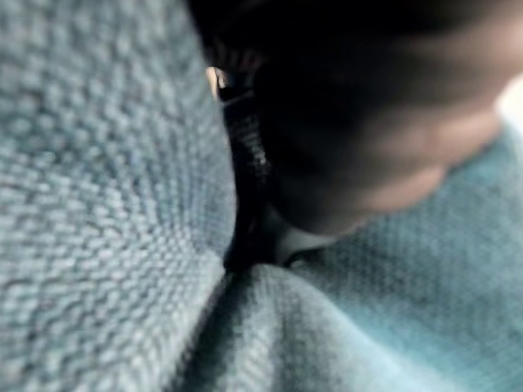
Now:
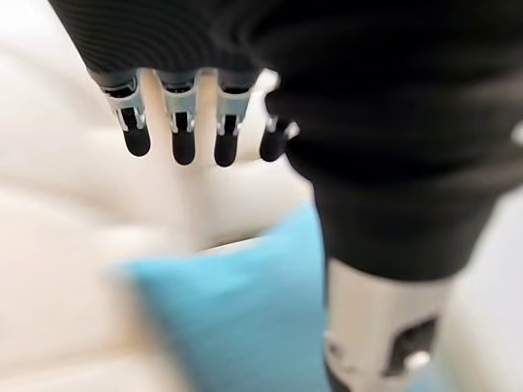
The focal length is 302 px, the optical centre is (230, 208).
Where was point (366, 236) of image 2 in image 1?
on the gripper
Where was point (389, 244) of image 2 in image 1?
on the gripper
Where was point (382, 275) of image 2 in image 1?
on the gripper
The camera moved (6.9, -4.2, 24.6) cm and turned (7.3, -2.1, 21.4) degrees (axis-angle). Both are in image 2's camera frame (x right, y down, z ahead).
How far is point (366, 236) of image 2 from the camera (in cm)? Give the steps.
Match in image 1: it moves with the camera, so can't triangulate
Estimated depth ≈ 6.4 cm
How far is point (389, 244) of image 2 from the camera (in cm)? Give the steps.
Match in image 1: it moves with the camera, so can't triangulate
Estimated depth ≈ 6.2 cm
